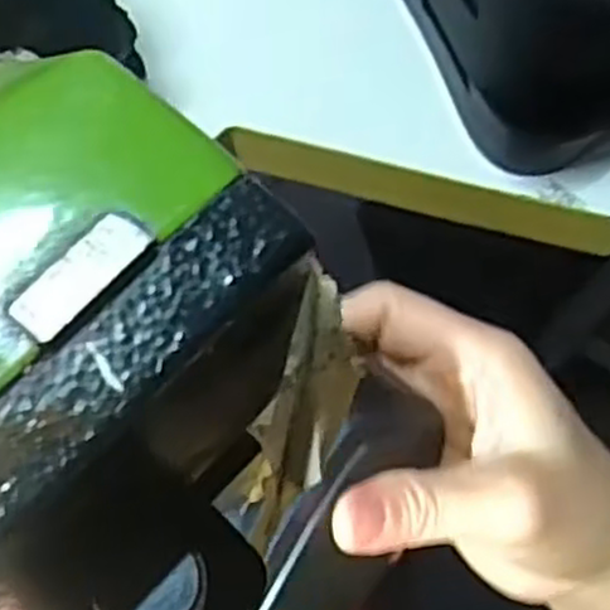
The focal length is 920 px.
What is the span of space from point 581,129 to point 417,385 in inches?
10.79

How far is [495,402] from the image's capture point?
29.4 centimetres

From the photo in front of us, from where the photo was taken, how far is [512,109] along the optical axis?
0.525 meters

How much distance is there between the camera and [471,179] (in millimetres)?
547

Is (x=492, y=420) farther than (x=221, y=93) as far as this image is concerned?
No

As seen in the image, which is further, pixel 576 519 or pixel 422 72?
pixel 422 72

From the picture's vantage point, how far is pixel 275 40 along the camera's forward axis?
58.2 centimetres

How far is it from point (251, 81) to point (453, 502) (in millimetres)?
361

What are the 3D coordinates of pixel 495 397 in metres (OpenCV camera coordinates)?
(0.058, 0.030, 0.294)

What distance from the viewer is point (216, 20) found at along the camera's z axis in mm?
579

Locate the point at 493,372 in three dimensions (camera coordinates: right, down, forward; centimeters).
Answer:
(5.7, 2.2, 29.5)

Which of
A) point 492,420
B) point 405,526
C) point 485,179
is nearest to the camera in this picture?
point 405,526

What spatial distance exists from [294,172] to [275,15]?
0.102m

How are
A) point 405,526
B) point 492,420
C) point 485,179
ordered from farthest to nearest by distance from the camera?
1. point 485,179
2. point 492,420
3. point 405,526

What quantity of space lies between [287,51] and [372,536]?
1.264ft

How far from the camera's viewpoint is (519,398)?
29.4cm

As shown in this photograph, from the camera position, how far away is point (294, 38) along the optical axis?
584 mm

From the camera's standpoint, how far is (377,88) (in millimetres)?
578

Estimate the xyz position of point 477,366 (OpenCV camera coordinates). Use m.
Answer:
(0.052, 0.020, 0.296)

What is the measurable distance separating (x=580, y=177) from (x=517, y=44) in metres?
0.086

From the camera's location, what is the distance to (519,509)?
27.2 centimetres
